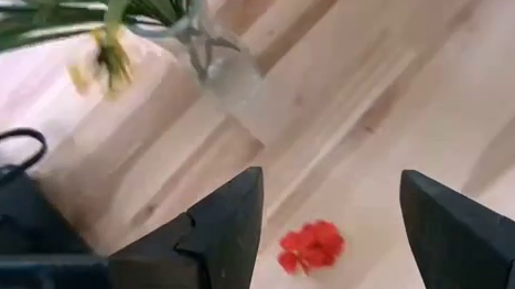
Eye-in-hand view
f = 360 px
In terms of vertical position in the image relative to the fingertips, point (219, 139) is further up.
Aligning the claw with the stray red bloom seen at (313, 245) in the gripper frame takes 0.003 meters to the left and 0.131 meters down.
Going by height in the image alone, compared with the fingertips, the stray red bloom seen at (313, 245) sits lower.
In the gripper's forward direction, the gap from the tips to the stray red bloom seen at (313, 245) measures 0.138 meters.
